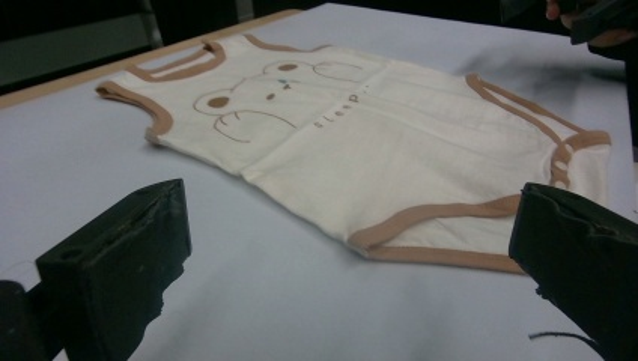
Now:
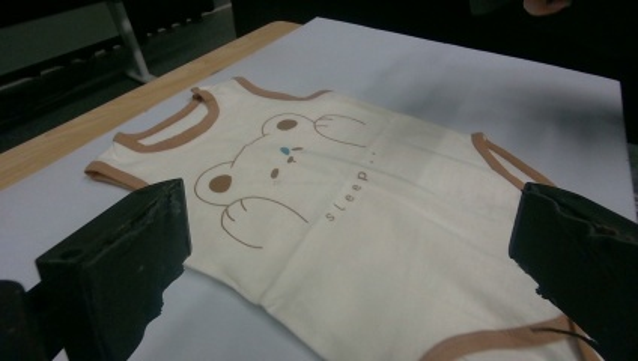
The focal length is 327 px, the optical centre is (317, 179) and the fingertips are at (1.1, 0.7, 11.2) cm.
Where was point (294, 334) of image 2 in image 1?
[268, 195]
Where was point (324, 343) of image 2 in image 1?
[297, 203]
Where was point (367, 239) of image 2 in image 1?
[352, 139]
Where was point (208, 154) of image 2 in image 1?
[211, 83]
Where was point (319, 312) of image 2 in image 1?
[296, 181]
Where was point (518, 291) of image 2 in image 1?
[497, 174]
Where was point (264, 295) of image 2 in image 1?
[244, 168]
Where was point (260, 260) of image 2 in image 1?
[246, 149]
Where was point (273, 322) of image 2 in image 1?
[249, 186]
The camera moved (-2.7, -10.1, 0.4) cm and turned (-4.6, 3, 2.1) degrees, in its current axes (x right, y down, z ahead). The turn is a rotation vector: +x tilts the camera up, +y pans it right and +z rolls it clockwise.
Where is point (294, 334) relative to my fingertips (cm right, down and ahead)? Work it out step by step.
Same point in image 1: (268, 195)
Lens distortion: small
Corrected for the turn = (268, 195) rotated by (4.6, -3, -2.1) degrees = (251, 171)
Disparity in y = 171 - 334 = -163 px
Pixels from centre = 171 - 179 = -8 px
Depth = (focal length · move down - pixels from centre · move ahead) / disparity = (327 · (-10.1) - (-8) · 0.4) / (-163) = (-3302.7 - (-3.2)) / (-163) = -3299.5 / (-163) = 20.2 cm
Right of the camera = (x - centre x) · depth / focal length = (294 - 317) · 20.2 / 327 = -1.4 cm
Down from the camera = (y - centre y) · depth / focal length = (334 - 179) · 20.2 / 327 = 9.6 cm
Offset = (right, down, depth) - fingertips = (-1.4, 9.6, 20.2) - (1.1, 0.7, 11.2) = (-2.5, 8.9, 9.0) cm
Between the fingers? no
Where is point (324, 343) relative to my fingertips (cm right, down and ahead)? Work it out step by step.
Same point in image 1: (297, 203)
Lens distortion: small
Corrected for the turn = (297, 203) rotated by (4.6, -3, -2.1) degrees = (280, 178)
Disparity in y = 178 - 343 = -165 px
Pixels from centre = 178 - 179 = -1 px
Depth = (focal length · move down - pixels from centre · move ahead) / disparity = (327 · (-10.1) - (-1) · 0.4) / (-165) = (-3302.7 - (-0.4)) / (-165) = -3302.3 / (-165) = 20.0 cm
Right of the camera = (x - centre x) · depth / focal length = (324 - 317) · 20.0 / 327 = 0.4 cm
Down from the camera = (y - centre y) · depth / focal length = (343 - 179) · 20.0 / 327 = 10.0 cm
Offset = (right, down, depth) - fingertips = (0.4, 10.0, 20.0) - (1.1, 0.7, 11.2) = (-0.7, 9.3, 8.8) cm
Between the fingers? no
